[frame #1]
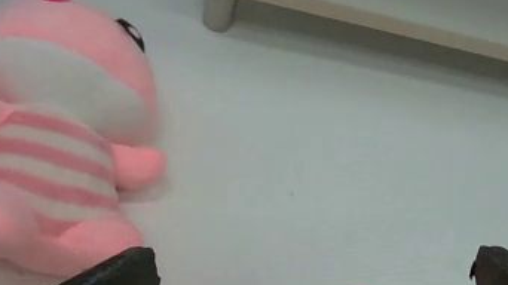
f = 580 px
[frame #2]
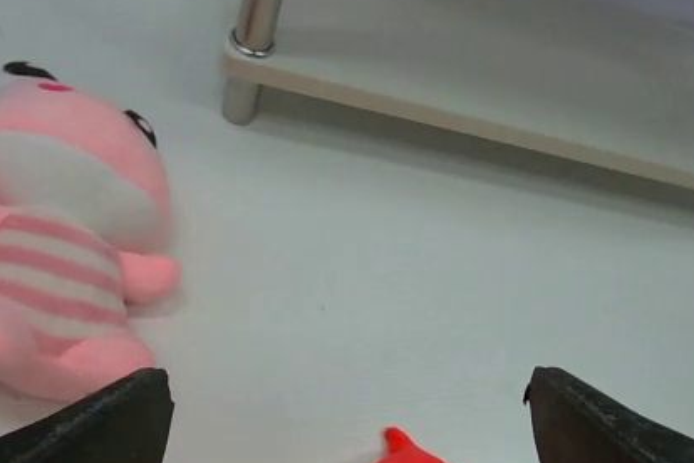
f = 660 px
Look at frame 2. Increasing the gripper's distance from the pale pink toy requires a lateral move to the right.
